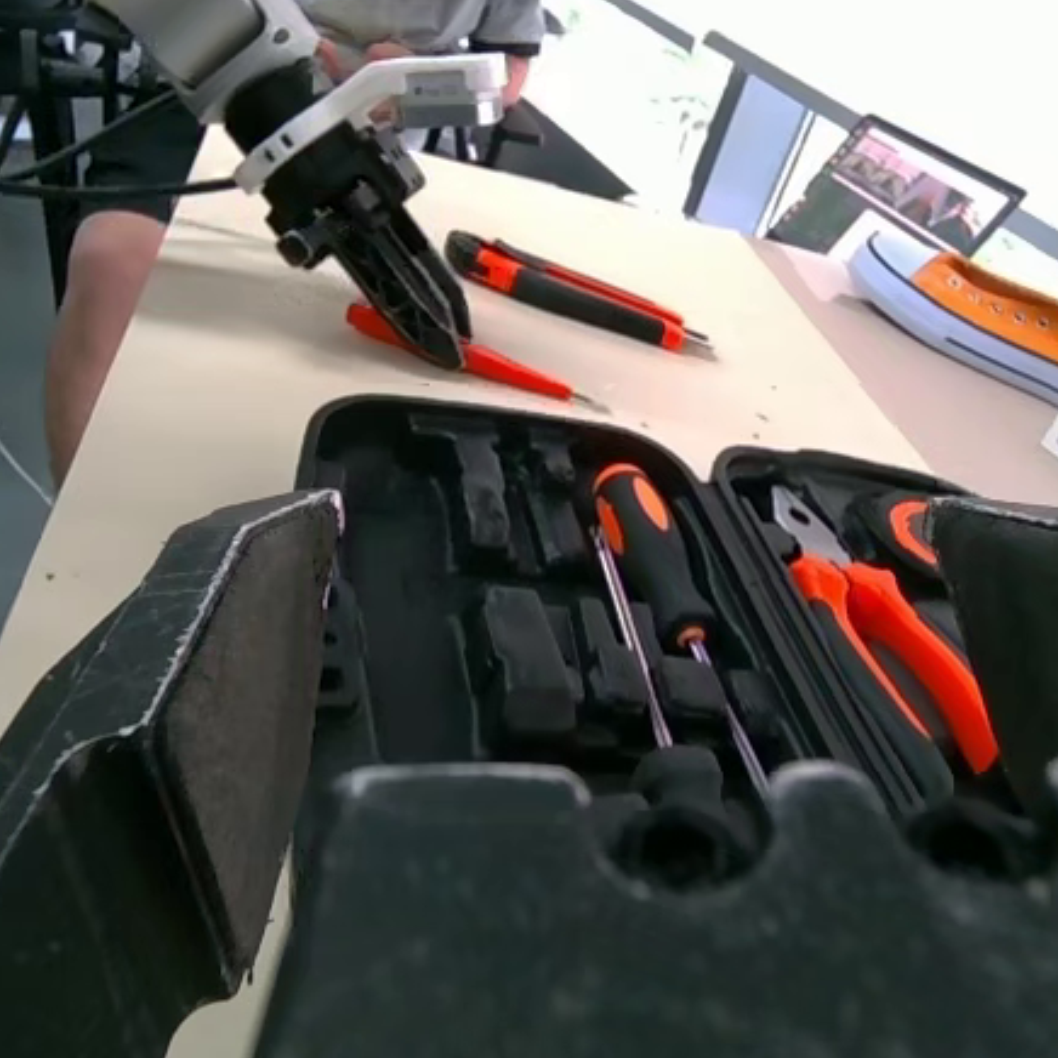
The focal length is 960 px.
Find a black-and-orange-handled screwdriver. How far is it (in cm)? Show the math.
Position in the image: (527, 280)
Endpoints: (446, 247), (709, 348)
Size in pixels = sqrt((709 - 446)**2 + (348 - 247)**2) = 282 px
Actual size ~ 16.0 cm
Depth = focal length * actual size / size in pixels = 960 * 16.0 / 282 = 54.5 cm
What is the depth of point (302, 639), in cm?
8.9
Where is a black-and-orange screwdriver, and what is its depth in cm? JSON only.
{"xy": [641, 535], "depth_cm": 32.2}
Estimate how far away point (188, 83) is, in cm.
37.2
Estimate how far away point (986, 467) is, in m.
0.538
